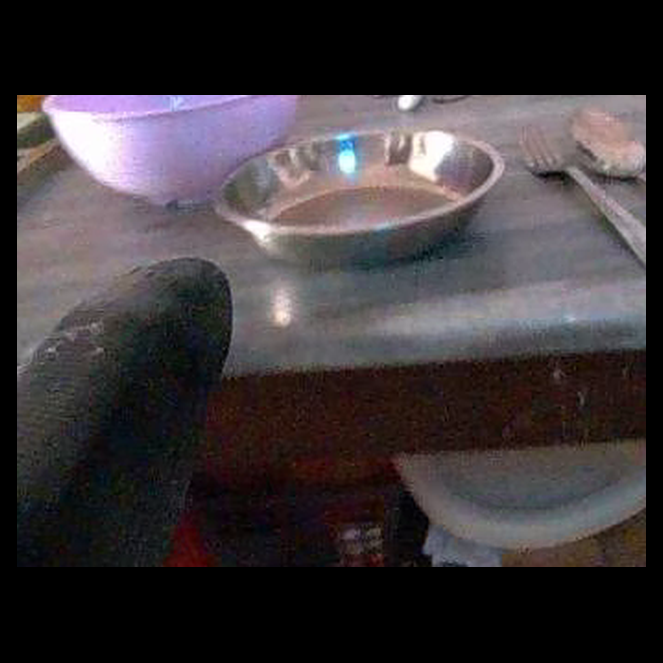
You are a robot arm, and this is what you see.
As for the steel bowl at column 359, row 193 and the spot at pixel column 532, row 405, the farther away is the steel bowl at column 359, row 193.
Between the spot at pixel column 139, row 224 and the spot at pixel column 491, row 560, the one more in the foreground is the spot at pixel column 139, row 224.
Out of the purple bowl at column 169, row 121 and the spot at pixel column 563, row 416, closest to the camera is the spot at pixel column 563, row 416.
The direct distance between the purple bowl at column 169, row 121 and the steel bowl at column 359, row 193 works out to 10cm.
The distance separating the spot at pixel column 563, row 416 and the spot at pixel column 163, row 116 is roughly 24cm.
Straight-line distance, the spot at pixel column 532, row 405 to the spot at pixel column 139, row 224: 23cm.
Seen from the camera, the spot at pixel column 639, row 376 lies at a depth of 29cm.
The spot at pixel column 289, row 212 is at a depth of 38cm.
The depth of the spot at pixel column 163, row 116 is 38cm.
